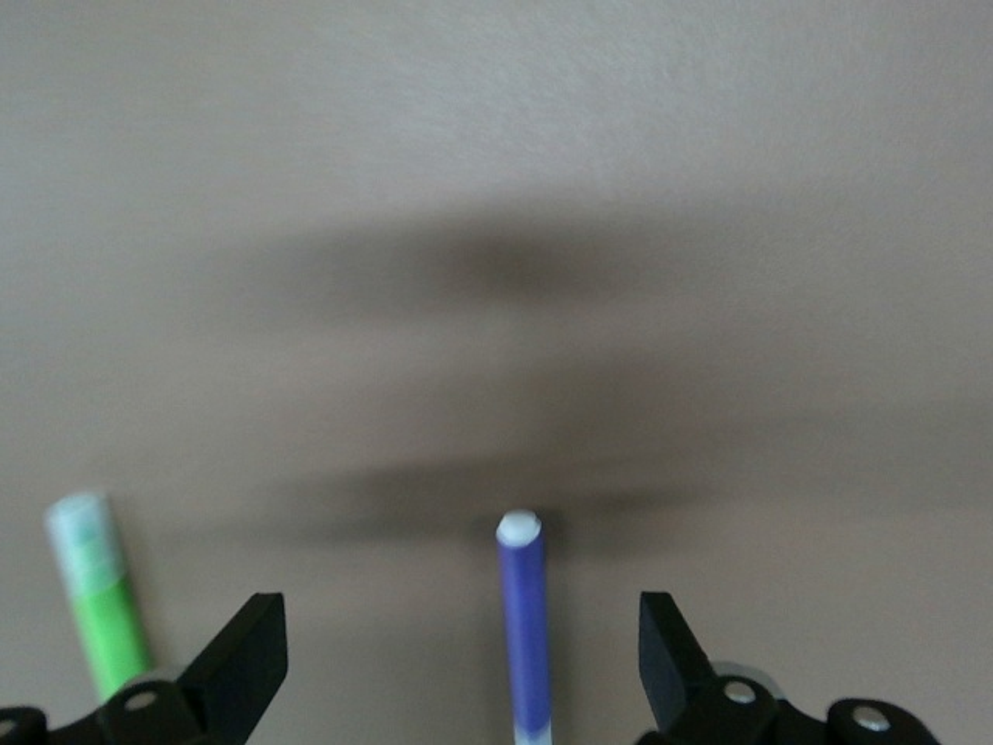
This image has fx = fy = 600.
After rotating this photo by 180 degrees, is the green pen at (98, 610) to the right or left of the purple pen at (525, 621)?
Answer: right
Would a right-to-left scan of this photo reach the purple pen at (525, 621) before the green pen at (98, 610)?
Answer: yes
